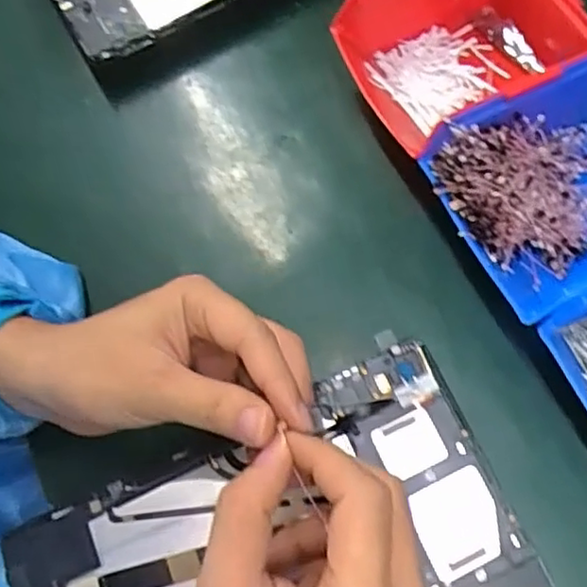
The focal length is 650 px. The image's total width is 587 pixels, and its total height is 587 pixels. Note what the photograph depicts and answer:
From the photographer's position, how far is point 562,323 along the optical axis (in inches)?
13.25

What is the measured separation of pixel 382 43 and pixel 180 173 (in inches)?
6.70

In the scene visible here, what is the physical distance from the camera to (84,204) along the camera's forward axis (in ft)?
1.572

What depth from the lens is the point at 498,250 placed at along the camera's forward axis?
0.364 m

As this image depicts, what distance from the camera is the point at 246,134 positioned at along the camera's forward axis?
18.08 inches

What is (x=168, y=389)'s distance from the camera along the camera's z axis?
287mm

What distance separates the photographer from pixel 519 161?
370 millimetres

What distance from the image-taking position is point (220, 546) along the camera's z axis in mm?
248

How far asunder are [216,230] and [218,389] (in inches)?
6.92

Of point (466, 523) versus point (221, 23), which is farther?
point (221, 23)

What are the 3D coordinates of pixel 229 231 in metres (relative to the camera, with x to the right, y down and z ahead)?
(-0.042, -0.042, 0.434)

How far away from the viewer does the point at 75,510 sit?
0.359 metres

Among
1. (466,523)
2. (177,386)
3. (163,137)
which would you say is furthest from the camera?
(163,137)

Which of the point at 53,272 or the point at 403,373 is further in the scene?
the point at 53,272

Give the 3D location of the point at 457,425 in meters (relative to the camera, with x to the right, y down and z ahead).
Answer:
(0.088, 0.071, 0.344)

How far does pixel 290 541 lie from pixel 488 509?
0.108 m

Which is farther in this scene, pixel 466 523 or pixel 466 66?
pixel 466 66

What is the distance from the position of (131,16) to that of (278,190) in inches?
6.85

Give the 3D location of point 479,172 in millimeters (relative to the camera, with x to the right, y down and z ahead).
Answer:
(108, -70, 365)

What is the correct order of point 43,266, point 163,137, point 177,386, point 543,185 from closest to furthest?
point 177,386 → point 543,185 → point 43,266 → point 163,137

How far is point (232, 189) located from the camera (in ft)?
1.461

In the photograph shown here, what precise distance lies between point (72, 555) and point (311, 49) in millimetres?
351

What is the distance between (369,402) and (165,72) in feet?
0.988
